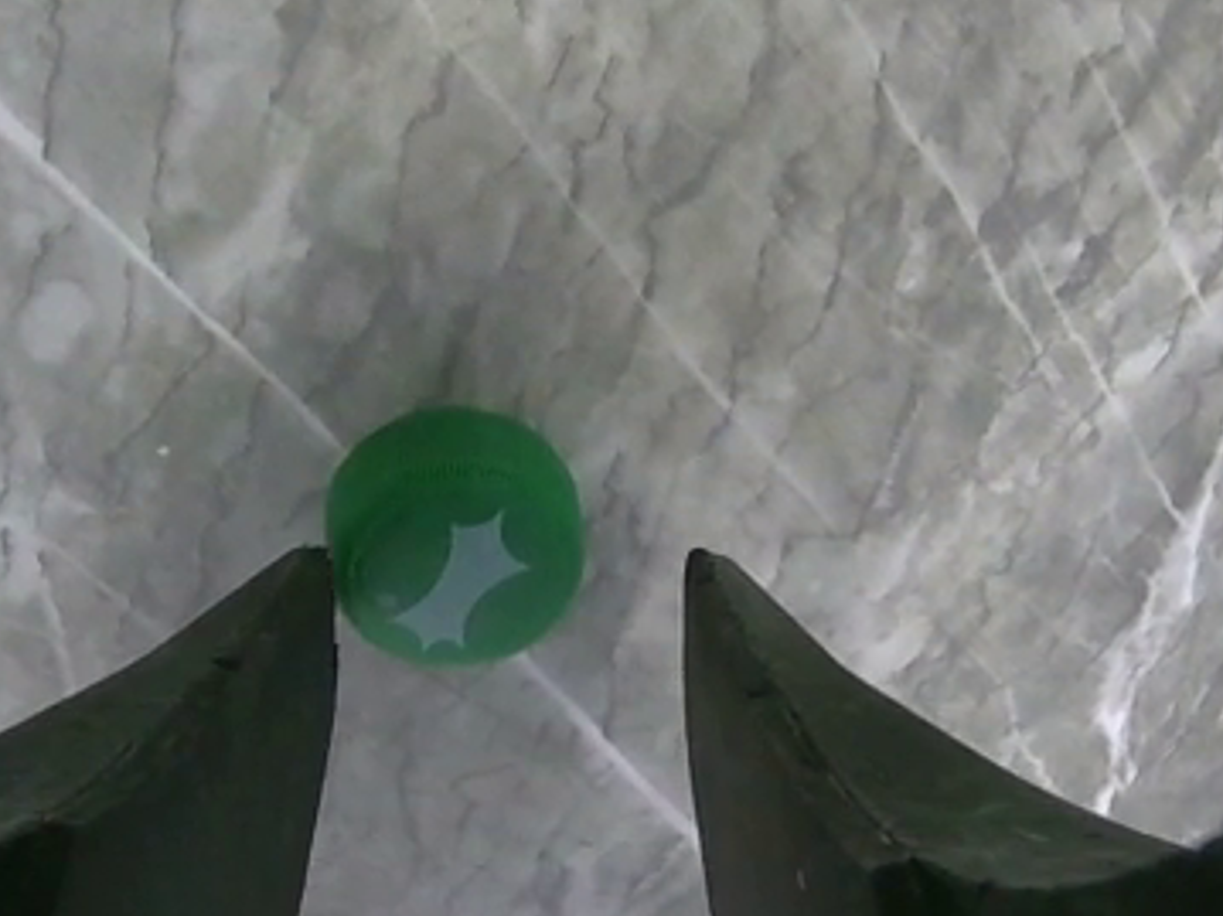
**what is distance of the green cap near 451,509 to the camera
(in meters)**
0.146 meters

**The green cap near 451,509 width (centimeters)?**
2.9 centimeters

